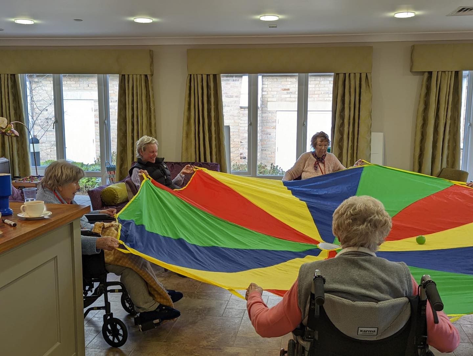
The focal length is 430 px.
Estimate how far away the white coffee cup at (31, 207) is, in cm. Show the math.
Edges: (20, 209), (45, 209)
True span ≈ 11.1 cm
Span in the image = 45 - 20 = 25 px
Distance = focal length · true span / span in the image = 430 · 11.1 / 25 = 190.9 cm
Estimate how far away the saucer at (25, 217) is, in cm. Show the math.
Edges: (17, 215), (52, 213)
True span ≈ 15.7 cm
Span in the image = √((52 - 17)² + (215 - 213)²) = 35 px
Distance = focal length · true span / span in the image = 430 · 15.7 / 35 = 192.9 cm
